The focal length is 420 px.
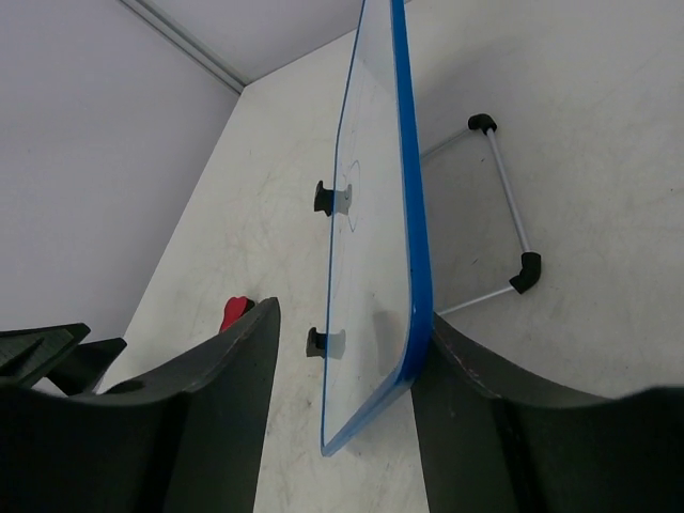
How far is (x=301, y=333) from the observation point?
1.245 ft

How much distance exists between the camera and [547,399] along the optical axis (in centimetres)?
6.6

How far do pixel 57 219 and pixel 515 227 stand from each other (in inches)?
27.70

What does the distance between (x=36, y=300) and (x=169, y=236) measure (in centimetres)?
23.2

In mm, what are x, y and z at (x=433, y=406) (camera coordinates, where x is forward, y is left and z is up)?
(100, -22, -35)

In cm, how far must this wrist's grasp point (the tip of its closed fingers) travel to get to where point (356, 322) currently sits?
5.7

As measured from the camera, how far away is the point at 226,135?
2.584 feet

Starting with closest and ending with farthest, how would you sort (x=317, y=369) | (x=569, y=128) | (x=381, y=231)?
(x=381, y=231)
(x=569, y=128)
(x=317, y=369)

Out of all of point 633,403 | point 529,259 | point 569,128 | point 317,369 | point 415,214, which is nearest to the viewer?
point 633,403

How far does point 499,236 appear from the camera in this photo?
0.274 m

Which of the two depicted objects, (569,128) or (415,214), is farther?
(569,128)

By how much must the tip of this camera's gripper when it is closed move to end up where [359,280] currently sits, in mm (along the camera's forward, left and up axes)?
(57, -9, 8)

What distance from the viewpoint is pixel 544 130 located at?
0.937 feet

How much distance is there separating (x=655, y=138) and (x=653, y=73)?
0.049 meters

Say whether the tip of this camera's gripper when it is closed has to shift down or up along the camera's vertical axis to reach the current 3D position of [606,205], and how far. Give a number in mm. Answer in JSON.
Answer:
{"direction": "up", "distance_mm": 50}

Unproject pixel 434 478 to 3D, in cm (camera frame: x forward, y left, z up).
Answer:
(9.9, -2.2, -5.2)

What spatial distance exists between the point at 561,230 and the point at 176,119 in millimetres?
735

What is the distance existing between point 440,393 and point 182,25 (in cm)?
83.8

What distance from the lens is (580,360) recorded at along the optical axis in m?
0.210

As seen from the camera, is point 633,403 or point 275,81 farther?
point 275,81

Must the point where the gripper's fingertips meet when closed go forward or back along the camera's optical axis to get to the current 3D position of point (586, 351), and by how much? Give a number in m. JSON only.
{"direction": "forward", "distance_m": 0.061}

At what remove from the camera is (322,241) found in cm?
41.7

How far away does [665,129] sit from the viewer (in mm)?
230

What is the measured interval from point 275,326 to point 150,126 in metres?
0.742

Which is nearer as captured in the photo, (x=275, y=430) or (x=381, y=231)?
(x=381, y=231)

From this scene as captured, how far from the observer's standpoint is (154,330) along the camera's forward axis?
2.042 feet

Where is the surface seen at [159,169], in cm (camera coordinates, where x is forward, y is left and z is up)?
(76.5, 33.8, 17.1)
